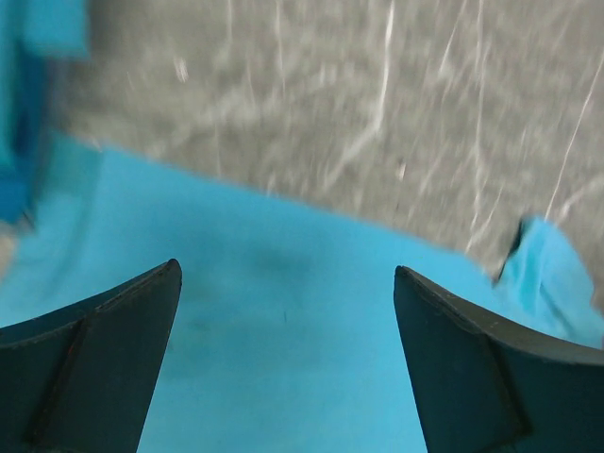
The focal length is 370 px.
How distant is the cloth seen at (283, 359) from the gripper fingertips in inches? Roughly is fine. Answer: 5 inches
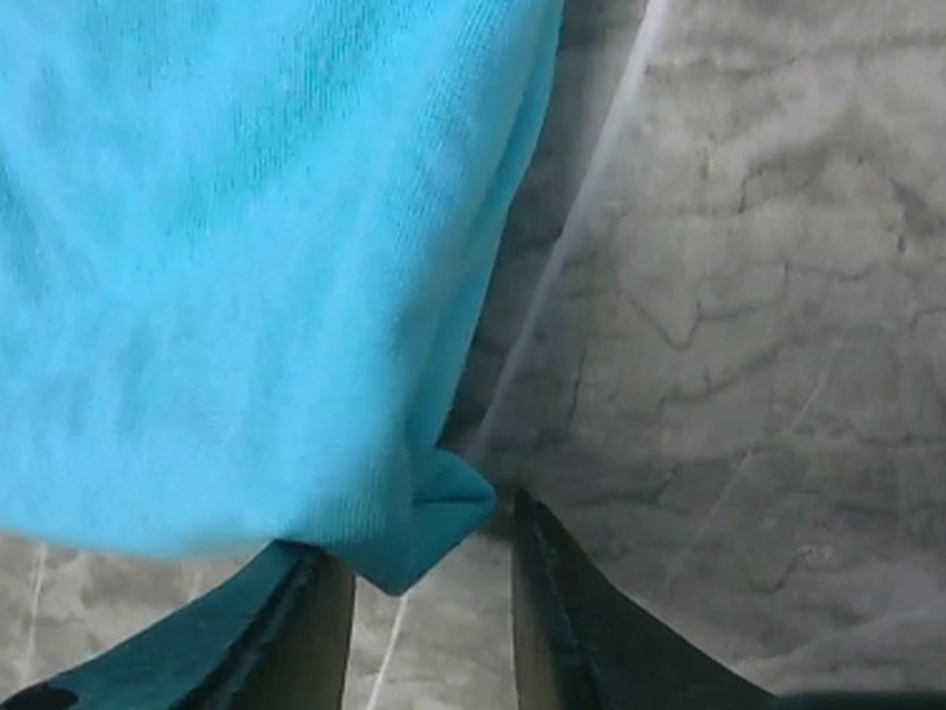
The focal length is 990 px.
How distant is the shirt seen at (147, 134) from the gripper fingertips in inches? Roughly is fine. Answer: 3 inches
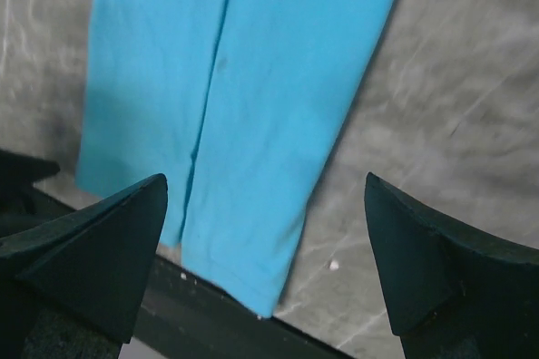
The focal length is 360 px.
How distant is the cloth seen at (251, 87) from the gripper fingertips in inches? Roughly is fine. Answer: 4 inches
